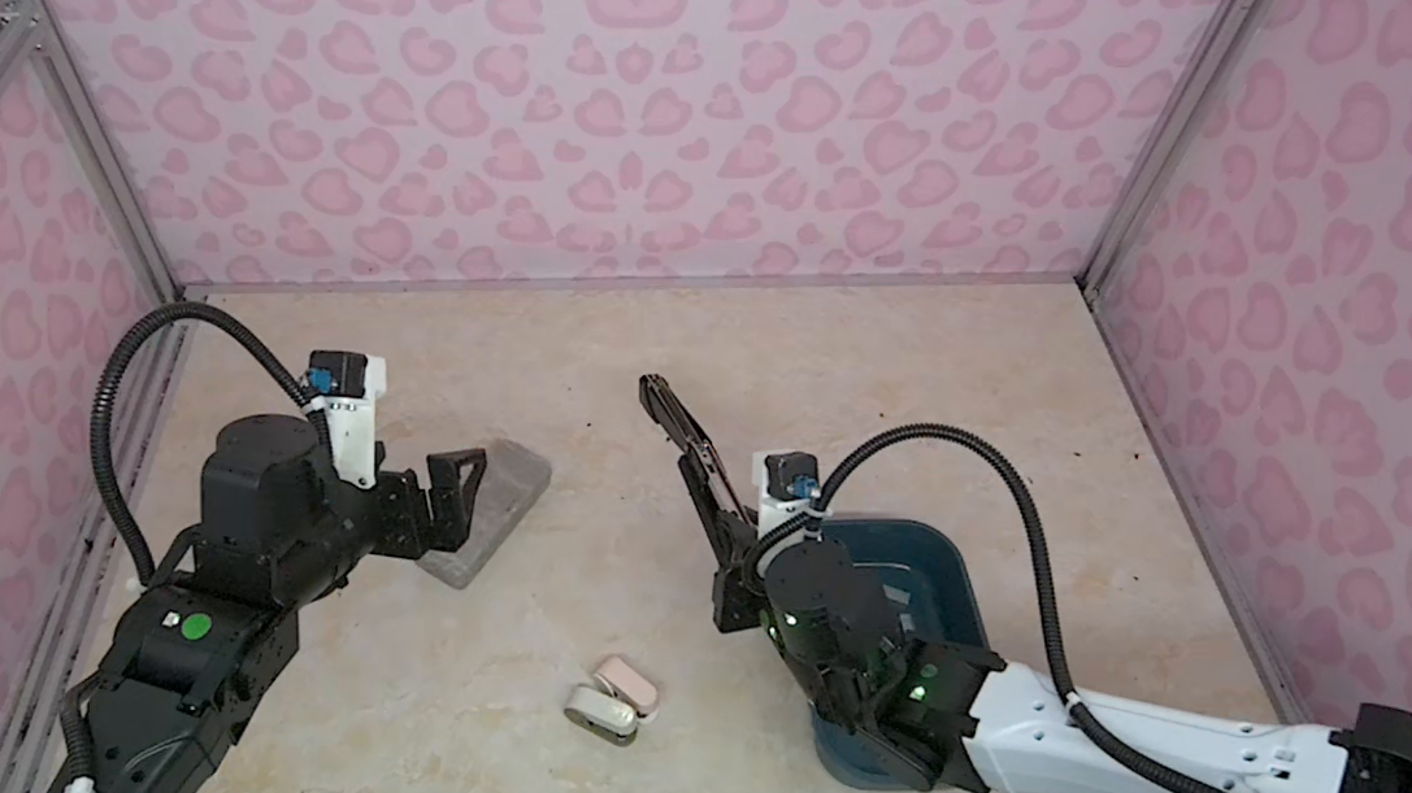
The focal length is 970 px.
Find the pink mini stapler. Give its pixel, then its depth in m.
(622, 679), 0.877 m
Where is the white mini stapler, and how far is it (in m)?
(594, 710), 0.860 m
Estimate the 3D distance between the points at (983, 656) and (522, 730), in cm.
43.5
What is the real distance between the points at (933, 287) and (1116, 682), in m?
0.524
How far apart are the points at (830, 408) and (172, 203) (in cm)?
81.6
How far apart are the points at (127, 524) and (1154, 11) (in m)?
1.054
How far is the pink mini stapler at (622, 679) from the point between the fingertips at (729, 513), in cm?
18.9
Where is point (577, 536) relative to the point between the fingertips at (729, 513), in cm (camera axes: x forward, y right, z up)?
18.7, -12.9, -5.2
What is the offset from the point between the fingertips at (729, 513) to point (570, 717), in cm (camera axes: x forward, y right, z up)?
5.0, -13.5, -19.0
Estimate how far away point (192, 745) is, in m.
0.489
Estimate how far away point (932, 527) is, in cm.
93.7
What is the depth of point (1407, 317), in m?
0.825
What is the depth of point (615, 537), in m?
1.003
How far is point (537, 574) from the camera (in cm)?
98.5
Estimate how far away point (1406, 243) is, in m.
0.827
